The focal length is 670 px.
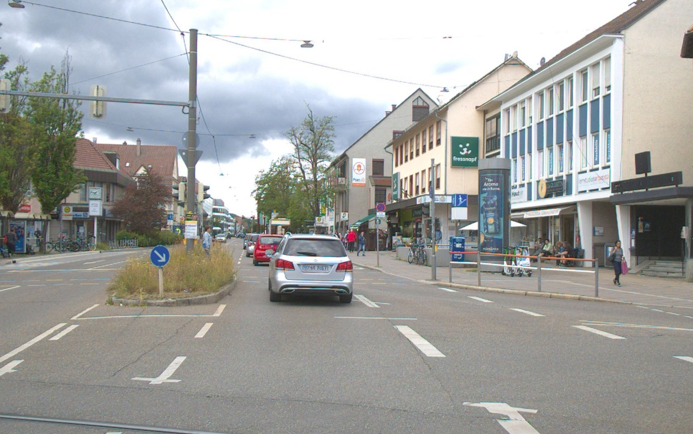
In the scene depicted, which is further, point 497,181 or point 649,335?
point 497,181

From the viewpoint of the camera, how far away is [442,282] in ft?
70.6

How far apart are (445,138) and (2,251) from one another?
95.9ft

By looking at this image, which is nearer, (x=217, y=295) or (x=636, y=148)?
(x=217, y=295)

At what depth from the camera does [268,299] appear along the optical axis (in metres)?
14.6

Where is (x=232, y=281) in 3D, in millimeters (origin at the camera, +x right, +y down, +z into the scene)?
(-2960, 1608, 17437)

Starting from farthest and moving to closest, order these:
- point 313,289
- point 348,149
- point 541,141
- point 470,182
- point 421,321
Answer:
point 348,149 > point 470,182 > point 541,141 > point 313,289 > point 421,321

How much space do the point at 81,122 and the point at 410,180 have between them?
26534 millimetres

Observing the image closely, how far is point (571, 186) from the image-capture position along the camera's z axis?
34.1 meters

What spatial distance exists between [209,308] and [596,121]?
24.7 metres

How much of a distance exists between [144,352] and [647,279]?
69.5ft

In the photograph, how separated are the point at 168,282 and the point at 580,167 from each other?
80.6 feet

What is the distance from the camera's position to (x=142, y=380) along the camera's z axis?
6.71 m

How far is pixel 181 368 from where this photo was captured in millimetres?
7083

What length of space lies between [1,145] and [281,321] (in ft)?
104

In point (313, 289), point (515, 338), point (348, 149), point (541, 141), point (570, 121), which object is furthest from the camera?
point (348, 149)

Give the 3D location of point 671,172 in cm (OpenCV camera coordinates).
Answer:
(1237, -160, 2539)

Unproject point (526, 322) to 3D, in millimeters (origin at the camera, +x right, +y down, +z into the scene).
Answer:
(3090, 1720, 11399)

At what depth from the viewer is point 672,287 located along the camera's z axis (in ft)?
70.6

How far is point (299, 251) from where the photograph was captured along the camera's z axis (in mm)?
13581

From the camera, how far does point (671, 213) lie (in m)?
29.7

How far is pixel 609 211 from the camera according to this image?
33.4 meters

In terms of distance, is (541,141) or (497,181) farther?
(541,141)
